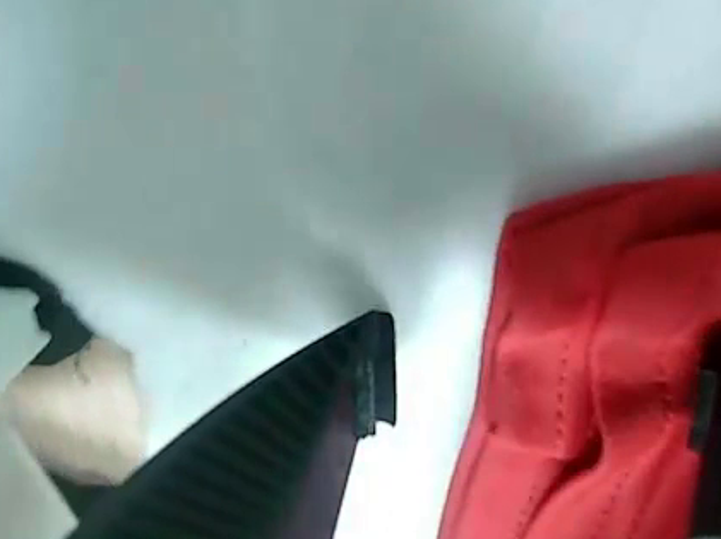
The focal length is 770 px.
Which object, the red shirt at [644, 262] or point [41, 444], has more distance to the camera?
point [41, 444]

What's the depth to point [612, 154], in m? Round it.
Point [612, 154] sits about 0.09 metres away.

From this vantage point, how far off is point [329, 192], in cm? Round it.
Looks like 10 centimetres.

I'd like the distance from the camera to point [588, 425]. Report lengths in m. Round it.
The camera is 0.11 metres from point [588, 425].

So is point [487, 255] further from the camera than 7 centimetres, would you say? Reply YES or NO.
YES

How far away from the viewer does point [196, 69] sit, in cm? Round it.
It's roughly 10 centimetres from the lens.

